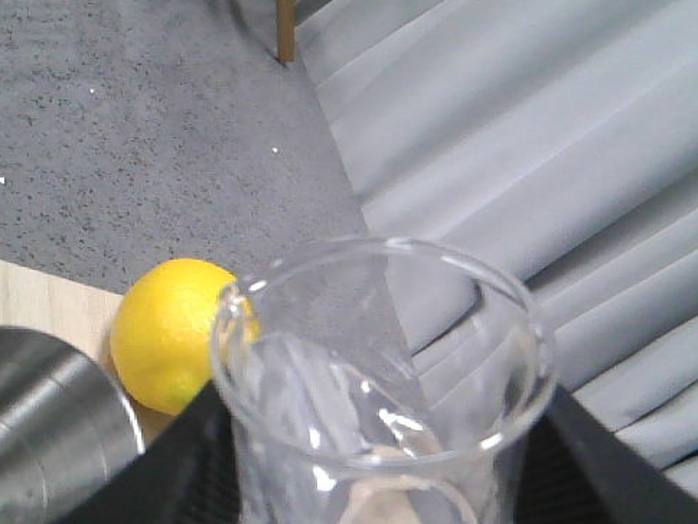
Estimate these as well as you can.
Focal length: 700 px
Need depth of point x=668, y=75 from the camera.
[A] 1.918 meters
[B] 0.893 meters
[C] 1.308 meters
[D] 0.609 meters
D

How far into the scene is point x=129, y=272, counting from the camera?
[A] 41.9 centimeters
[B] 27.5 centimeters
A

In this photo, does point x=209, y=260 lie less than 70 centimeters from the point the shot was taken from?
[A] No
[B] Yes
B

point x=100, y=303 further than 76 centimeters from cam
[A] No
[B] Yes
A

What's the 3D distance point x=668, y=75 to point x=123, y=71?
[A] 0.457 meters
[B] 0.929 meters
A

